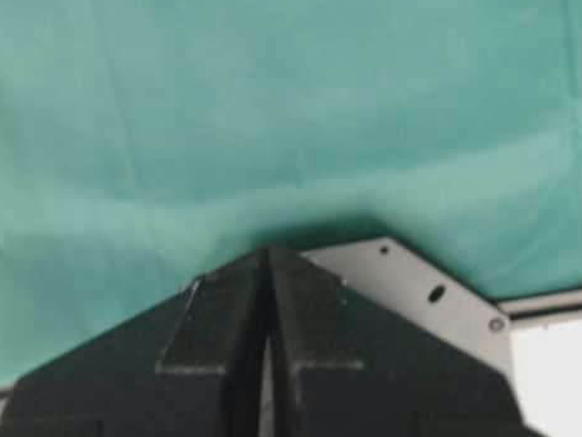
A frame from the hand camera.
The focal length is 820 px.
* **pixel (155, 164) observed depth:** 0.451 meters
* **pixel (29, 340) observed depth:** 0.485 meters
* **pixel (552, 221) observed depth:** 0.459 meters
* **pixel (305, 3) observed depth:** 0.424 meters
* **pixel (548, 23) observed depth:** 0.426 meters
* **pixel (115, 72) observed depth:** 0.436 meters
